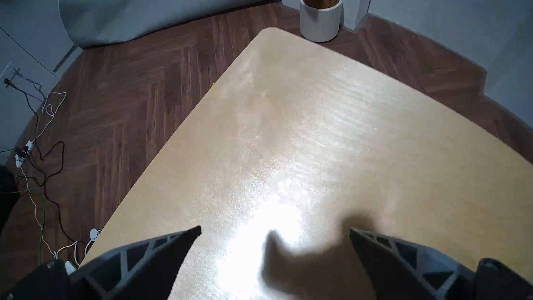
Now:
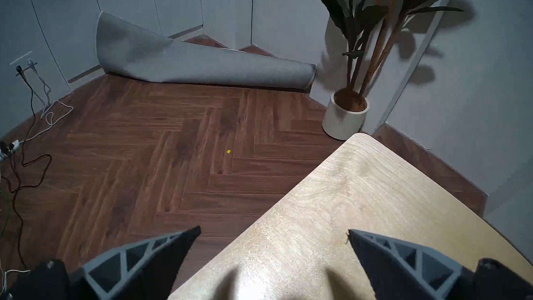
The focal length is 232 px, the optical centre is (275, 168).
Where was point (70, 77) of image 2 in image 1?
[53, 67]
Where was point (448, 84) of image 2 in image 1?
out of view
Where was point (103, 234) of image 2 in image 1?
[128, 190]
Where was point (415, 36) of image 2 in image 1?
out of view
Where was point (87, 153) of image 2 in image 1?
[91, 127]
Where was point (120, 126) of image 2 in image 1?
[111, 94]
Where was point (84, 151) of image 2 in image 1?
[88, 127]
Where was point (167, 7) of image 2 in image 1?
out of view
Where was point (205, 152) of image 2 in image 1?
[192, 92]
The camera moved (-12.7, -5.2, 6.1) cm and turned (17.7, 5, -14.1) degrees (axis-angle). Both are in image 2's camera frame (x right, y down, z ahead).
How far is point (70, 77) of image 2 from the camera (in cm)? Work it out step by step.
Match in image 1: (53, 67)
Lens distortion: too large to triangulate
Estimated depth ≈ 143.6 cm
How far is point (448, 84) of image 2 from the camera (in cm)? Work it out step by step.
Match in image 1: out of view, so can't triangulate
Estimated depth ≈ 111.1 cm
